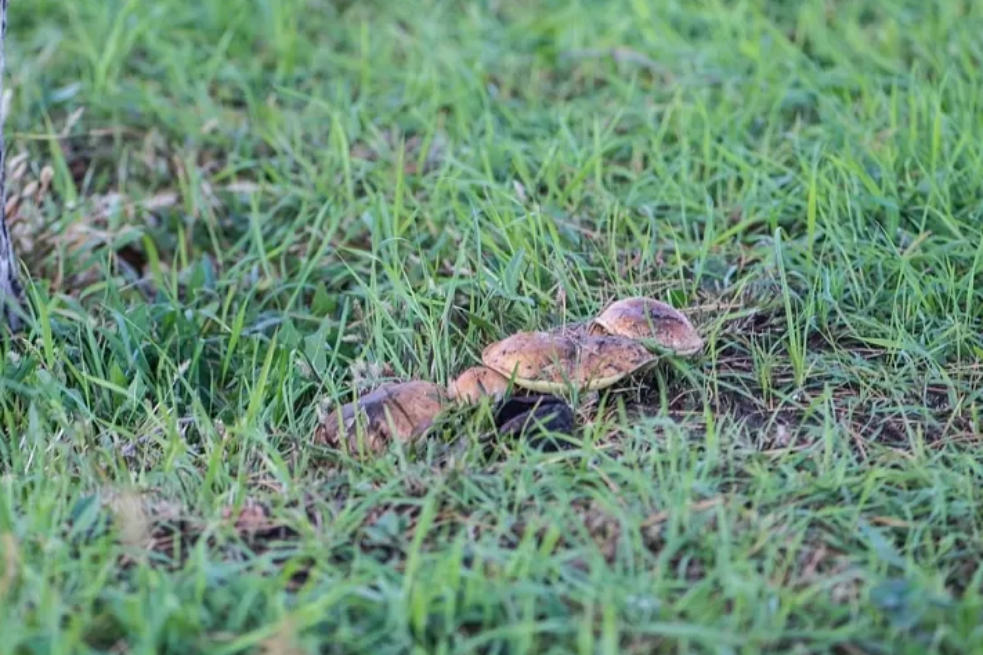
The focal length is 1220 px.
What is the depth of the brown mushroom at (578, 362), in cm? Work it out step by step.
Edges: (481, 359), (655, 359)
Actual span ≈ 34.6 cm
Apparent span = 655 − 481 = 174 px
Distance from the camera = focal length × actual span ÷ apparent span = 1220 × 34.6 ÷ 174 = 242.6 cm
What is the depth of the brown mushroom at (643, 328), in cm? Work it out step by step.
Edges: (602, 310), (703, 346)
Actual span ≈ 22.2 cm
Apparent span = √((703 − 602)² + (346 − 310)²) = 107 px
Distance from the camera = focal length × actual span ÷ apparent span = 1220 × 22.2 ÷ 107 = 253.1 cm
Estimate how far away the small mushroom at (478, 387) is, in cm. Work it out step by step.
Edges: (447, 394), (508, 380)
Actual span ≈ 12.6 cm
Apparent span = √((508 − 447)² + (394 − 380)²) = 63 px
Distance from the camera = focal length × actual span ÷ apparent span = 1220 × 12.6 ÷ 63 = 244.0 cm
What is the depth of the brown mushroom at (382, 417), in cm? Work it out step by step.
Edges: (316, 437), (448, 399)
Actual span ≈ 26.9 cm
Apparent span = √((448 − 316)² + (437 − 399)²) = 137 px
Distance from the camera = focal length × actual span ÷ apparent span = 1220 × 26.9 ÷ 137 = 239.5 cm
